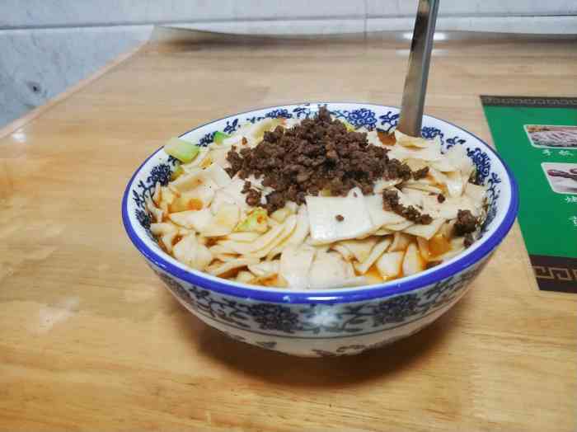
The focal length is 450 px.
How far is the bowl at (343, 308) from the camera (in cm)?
27.3
